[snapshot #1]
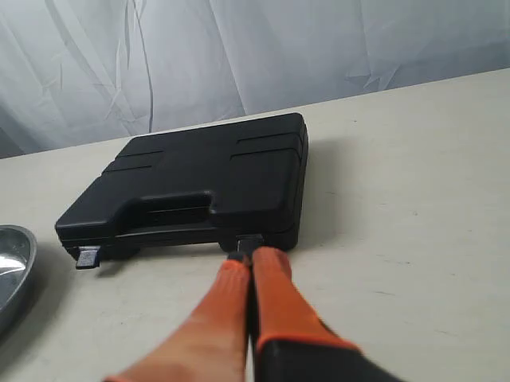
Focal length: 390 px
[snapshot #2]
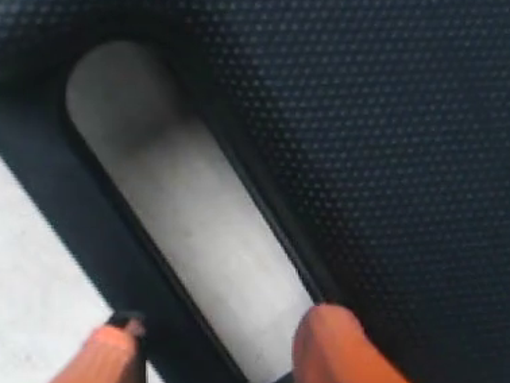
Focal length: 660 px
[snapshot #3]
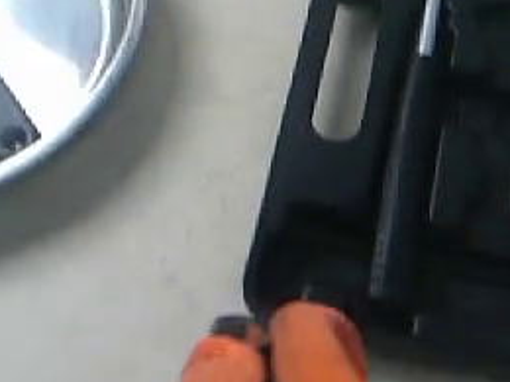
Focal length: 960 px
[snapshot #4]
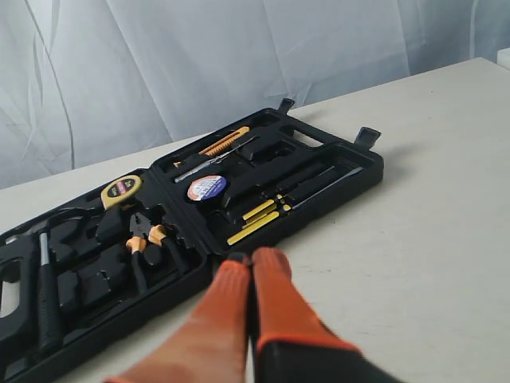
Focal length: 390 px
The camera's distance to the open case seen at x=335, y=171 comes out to 45 cm.
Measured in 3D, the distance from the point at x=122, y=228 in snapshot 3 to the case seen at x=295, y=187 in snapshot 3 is 9 cm.
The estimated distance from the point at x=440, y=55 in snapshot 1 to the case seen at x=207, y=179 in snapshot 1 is 49 cm.
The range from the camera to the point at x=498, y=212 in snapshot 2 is 12 cm.
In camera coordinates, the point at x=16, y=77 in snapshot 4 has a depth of 75 cm.
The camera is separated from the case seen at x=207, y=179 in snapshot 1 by 44 cm.
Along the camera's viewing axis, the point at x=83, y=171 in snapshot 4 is 68 cm out.
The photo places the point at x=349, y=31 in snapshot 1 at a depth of 69 cm.
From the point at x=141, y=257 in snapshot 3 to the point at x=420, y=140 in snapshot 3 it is 14 cm.
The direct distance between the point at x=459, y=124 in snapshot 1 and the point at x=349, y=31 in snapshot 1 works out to 28 cm.
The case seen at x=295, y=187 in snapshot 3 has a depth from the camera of 44 cm.
